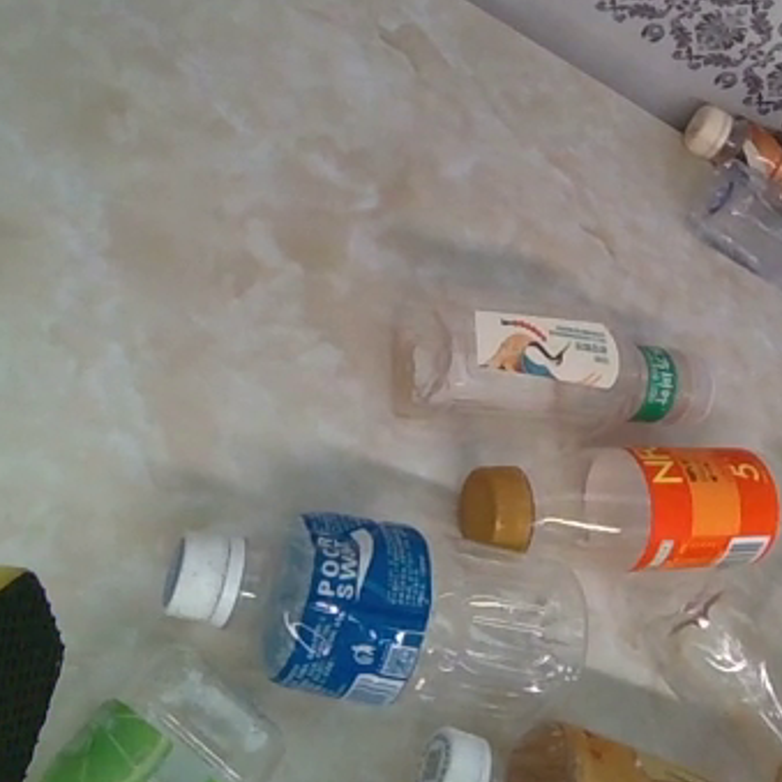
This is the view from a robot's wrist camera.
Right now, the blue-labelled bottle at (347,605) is 9.6 inches from the gripper tips.
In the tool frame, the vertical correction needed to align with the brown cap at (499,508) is 7.1 inches down.
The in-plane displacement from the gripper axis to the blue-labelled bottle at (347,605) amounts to 2.1 inches to the left and 6.6 inches down.
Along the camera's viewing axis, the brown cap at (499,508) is 15.2 inches out.
